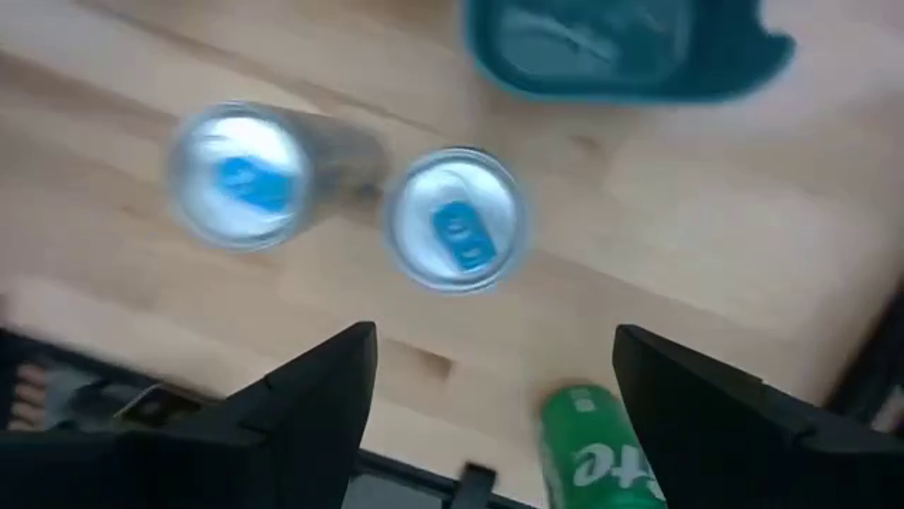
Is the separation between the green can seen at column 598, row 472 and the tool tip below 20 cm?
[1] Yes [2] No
1

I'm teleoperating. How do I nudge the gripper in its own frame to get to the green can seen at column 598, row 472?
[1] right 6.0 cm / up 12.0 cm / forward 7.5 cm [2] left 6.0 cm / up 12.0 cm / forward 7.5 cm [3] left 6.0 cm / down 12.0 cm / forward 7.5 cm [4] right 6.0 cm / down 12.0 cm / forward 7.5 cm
4

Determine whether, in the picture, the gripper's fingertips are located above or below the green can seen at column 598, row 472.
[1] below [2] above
2

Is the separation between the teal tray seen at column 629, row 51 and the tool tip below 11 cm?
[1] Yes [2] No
2

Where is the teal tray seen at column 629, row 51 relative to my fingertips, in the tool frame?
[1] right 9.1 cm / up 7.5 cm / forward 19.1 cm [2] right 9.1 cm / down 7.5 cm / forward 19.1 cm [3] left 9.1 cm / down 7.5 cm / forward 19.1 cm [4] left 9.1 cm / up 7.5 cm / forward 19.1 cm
1

